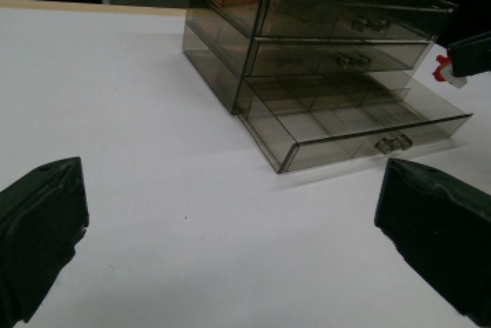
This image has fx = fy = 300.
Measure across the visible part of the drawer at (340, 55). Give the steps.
Physical size ≈ 2.8 cm
Opposite edges: (340, 43), (340, 72)
Size in pixels = 72 − 43 = 29 px
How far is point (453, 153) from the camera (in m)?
0.299
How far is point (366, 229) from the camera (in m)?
0.204
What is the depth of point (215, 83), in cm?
29.1
